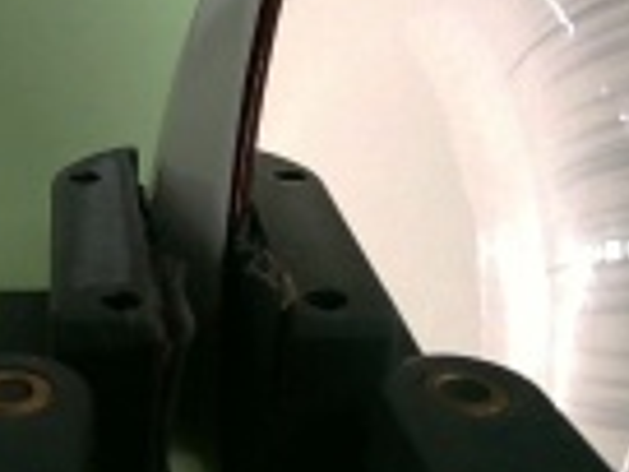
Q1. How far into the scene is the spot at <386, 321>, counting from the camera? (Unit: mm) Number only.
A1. 81

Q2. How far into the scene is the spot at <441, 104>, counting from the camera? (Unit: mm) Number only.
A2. 201

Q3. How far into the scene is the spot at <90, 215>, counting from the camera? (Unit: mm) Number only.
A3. 96

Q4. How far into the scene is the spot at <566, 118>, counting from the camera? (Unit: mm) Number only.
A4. 224

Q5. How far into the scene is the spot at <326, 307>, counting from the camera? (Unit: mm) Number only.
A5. 84

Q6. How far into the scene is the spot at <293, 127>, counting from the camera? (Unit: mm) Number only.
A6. 163

